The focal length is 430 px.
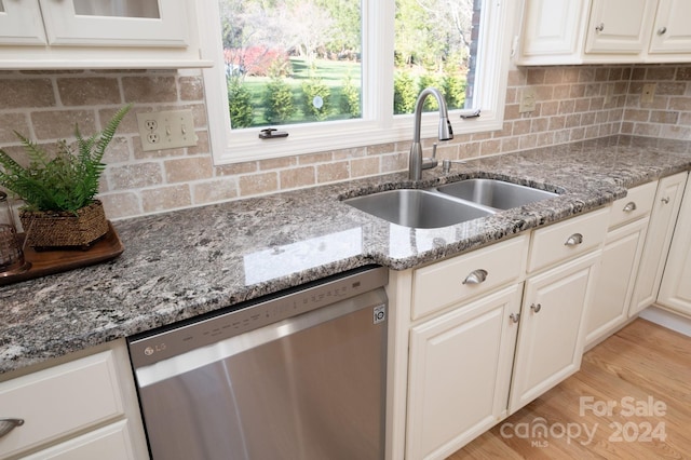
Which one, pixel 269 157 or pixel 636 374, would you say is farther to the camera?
pixel 636 374

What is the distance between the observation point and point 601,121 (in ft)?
8.91

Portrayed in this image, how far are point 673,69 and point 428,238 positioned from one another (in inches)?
92.7

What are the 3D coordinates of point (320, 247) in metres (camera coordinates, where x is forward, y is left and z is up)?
(1.14, 0.07, -0.05)

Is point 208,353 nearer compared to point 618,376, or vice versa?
point 208,353

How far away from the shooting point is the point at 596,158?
84.4 inches

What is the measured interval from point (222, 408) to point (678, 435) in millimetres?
1785

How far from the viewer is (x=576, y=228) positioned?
1523 mm

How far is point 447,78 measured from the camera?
209 centimetres

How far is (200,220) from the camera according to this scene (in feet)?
4.43

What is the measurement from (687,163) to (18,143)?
8.65 ft

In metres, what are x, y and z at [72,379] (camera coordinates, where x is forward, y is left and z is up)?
(0.79, 0.50, -0.27)

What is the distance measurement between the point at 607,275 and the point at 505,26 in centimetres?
126

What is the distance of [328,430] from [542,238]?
35.4 inches

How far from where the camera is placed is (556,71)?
2.33 metres

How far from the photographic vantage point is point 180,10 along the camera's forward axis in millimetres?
1024

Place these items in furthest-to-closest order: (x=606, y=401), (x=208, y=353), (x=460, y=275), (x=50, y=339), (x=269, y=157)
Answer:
(x=606, y=401), (x=269, y=157), (x=460, y=275), (x=208, y=353), (x=50, y=339)

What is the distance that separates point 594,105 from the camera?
2.62 m

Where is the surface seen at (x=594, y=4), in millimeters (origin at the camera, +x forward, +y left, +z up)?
(1902, -1096, 991)

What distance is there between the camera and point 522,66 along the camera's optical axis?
2.18 m

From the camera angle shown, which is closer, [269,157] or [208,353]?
[208,353]

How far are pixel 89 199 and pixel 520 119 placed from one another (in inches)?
80.8

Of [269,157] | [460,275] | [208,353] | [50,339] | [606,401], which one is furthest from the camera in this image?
[606,401]
